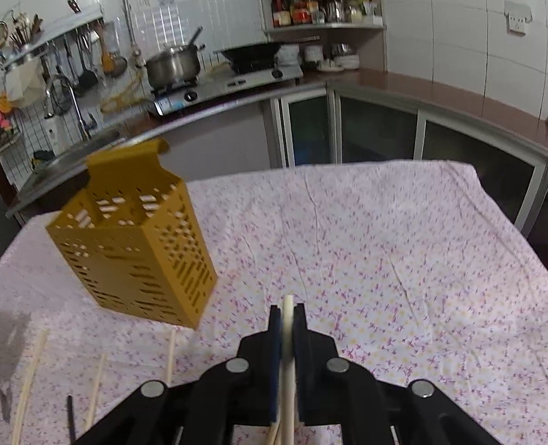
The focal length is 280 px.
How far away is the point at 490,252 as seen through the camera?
272 mm

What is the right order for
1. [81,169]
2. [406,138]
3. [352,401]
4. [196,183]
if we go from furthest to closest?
[406,138]
[81,169]
[196,183]
[352,401]

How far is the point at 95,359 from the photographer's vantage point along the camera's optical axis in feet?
0.764

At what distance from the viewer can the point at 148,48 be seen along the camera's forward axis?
1.169 meters

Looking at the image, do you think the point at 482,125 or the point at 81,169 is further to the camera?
the point at 81,169

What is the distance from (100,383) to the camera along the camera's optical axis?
210 millimetres

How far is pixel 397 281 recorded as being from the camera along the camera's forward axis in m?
0.271

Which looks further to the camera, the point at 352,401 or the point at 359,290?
the point at 359,290

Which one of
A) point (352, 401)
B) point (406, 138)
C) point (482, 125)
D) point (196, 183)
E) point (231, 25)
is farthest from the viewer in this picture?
point (231, 25)

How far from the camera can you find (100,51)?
1.002 meters

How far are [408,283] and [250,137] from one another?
3.651 ft

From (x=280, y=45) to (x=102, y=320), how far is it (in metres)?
1.372

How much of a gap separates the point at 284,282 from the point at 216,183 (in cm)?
26.9

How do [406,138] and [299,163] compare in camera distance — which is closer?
[406,138]

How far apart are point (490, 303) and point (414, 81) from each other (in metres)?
1.383

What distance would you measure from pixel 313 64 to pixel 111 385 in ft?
6.257

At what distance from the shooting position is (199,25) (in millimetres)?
1260

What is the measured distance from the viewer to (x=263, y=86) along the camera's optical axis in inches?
45.99

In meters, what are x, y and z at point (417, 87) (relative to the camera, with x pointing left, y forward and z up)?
(-0.665, 1.065, 0.654)

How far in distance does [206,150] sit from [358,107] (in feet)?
2.419

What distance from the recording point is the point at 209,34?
1324 mm

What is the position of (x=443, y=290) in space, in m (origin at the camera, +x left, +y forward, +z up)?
(-0.181, 0.248, -0.070)

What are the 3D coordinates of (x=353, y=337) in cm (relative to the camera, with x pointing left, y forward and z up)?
(-7.2, 22.9, -10.5)
